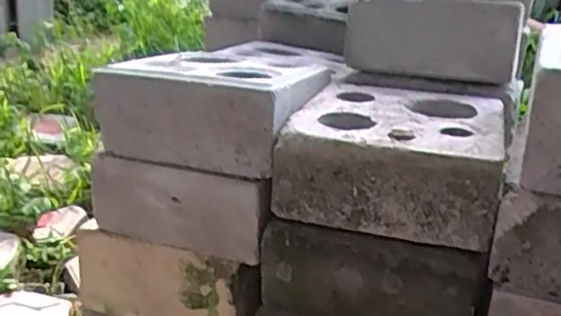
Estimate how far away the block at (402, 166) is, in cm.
60.9
